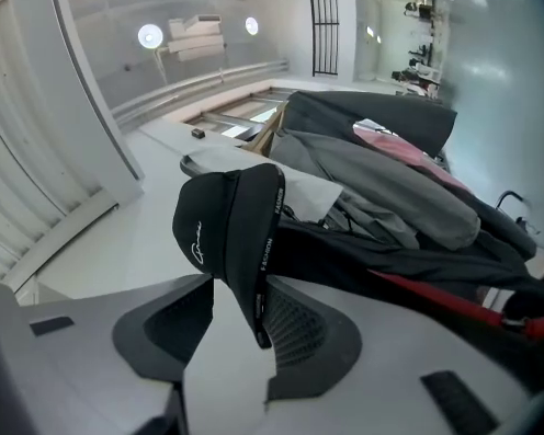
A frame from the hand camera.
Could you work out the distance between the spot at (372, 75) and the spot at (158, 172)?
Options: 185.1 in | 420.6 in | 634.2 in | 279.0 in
279.0 in
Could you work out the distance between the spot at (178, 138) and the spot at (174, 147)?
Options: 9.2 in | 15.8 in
9.2 in
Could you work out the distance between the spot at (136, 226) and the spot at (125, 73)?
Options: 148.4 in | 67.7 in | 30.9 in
148.4 in
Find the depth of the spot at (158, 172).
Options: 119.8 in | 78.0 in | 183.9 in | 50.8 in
50.8 in
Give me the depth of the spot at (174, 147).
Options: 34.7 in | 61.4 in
61.4 in
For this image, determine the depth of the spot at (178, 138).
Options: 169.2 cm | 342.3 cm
169.2 cm
